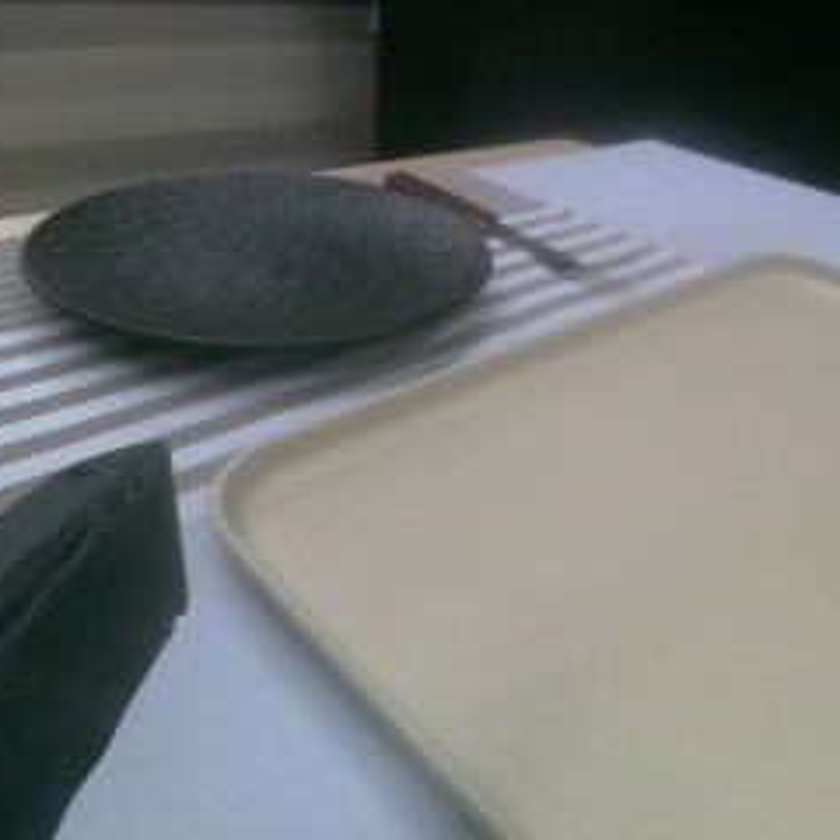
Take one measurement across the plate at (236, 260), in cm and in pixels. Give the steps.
True size ≈ 20.3 cm
Edge pixels: (22, 260), (488, 260)
Size in the image = 488 - 22 = 466 px
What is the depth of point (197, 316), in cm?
31.7
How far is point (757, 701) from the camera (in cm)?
19.2
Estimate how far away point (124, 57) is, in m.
1.40
